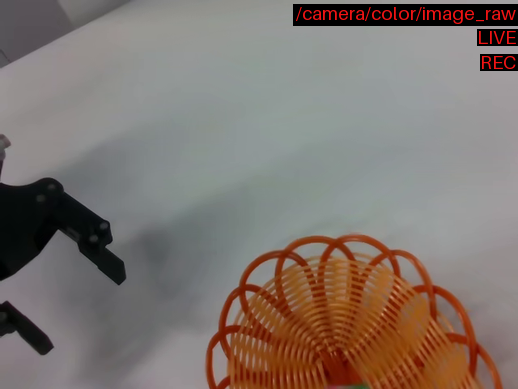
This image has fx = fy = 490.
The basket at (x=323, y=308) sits twenty-eight centimetres from the camera.
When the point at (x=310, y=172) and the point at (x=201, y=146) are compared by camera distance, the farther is the point at (x=201, y=146).
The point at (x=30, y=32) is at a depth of seventy-one centimetres.
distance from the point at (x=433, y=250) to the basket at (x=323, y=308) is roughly eight centimetres
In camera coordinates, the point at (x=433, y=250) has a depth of thirty centimetres.
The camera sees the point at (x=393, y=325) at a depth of twenty-six centimetres.
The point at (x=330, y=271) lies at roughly twenty-eight centimetres from the camera.
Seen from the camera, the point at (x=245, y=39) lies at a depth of fifty-two centimetres.
